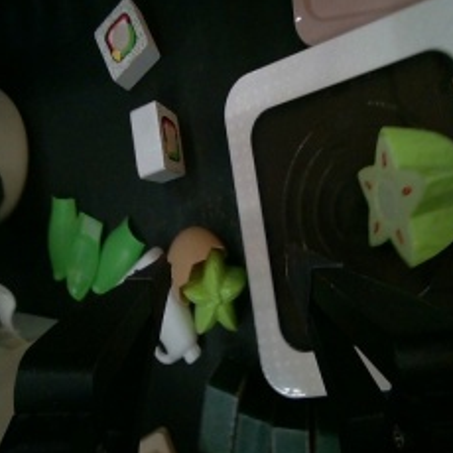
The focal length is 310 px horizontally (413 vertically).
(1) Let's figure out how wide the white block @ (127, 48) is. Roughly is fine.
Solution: Around 4 cm
